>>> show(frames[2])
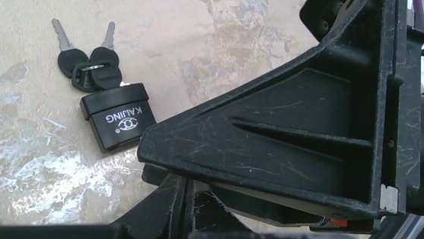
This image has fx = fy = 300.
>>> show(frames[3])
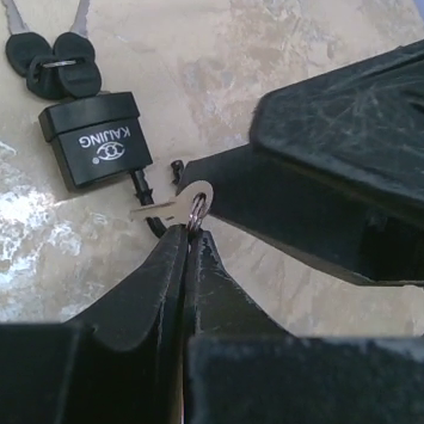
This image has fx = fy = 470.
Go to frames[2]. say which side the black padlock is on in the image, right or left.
left

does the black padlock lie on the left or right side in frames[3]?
left

